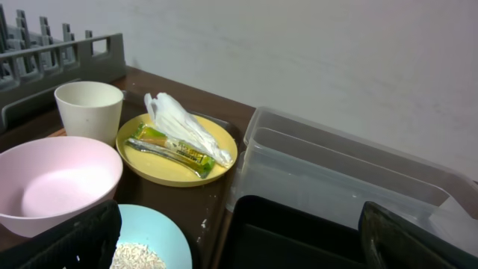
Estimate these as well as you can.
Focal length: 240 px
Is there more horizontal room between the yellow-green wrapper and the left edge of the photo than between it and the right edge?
No
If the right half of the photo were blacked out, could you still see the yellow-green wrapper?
Yes
